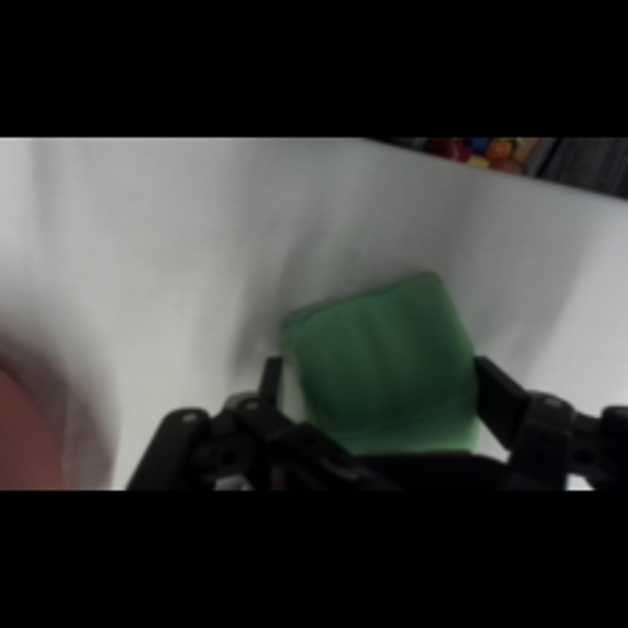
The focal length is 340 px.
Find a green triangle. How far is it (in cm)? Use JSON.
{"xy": [382, 368], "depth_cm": 14.1}
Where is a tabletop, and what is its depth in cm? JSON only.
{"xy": [169, 253], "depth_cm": 15.9}
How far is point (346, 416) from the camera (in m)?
0.137
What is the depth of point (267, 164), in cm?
15.1
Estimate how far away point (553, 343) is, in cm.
17.2
